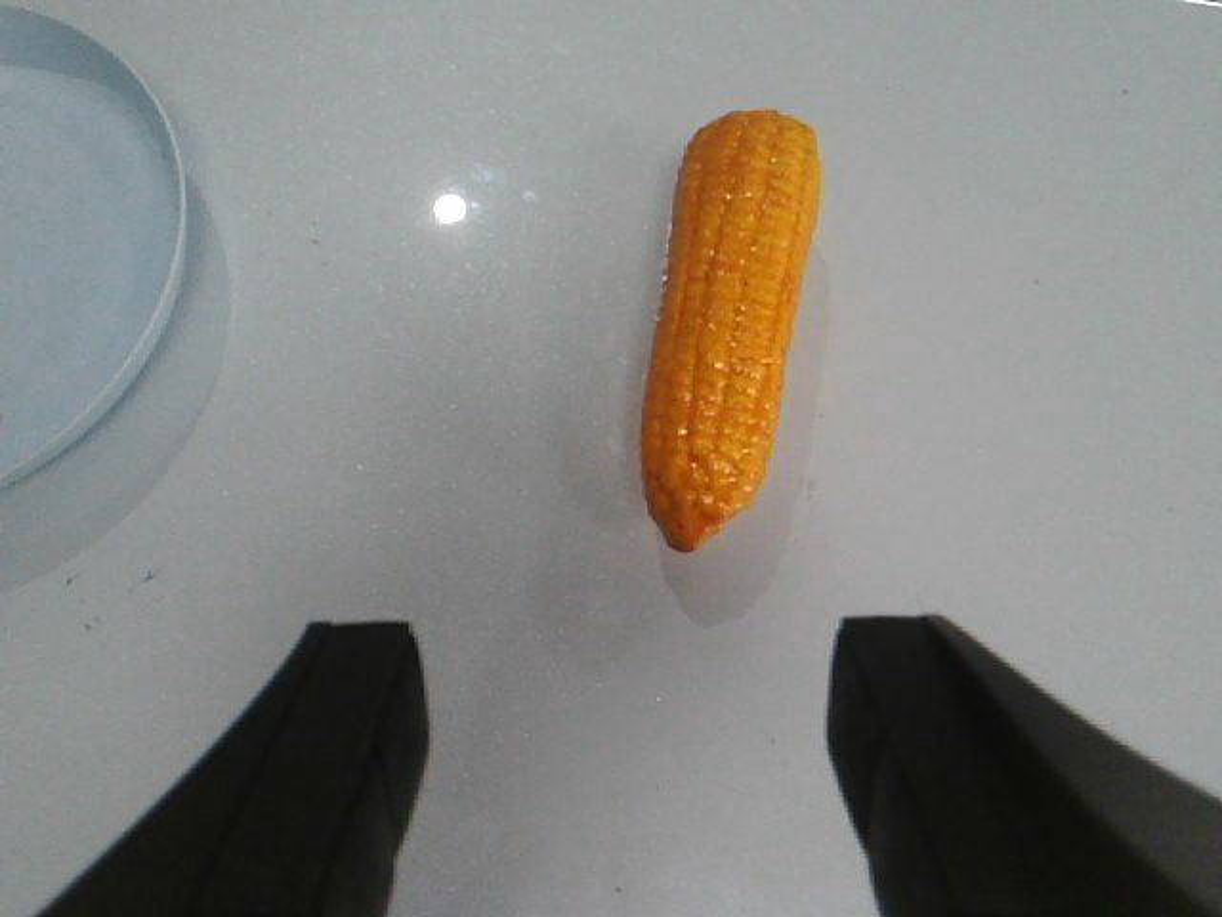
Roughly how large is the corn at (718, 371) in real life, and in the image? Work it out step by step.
Real size ≈ 13.2 cm
Edges: (689, 549), (761, 112)
Size in pixels = √((761 − 689)² + (549 − 112)²) = 443 px
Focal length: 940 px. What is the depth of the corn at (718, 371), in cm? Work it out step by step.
Distance from the camera = focal length × real size ÷ size in pixels = 940 × 13.2 ÷ 443 = 28.0 cm
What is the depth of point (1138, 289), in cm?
31.3
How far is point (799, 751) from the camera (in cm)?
26.9
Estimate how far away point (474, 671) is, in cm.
27.6
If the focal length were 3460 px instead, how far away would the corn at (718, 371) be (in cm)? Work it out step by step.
Distance from the camera = focal length × real size ÷ size in pixels = 3460 × 13.2 ÷ 443 = 103.1 cm
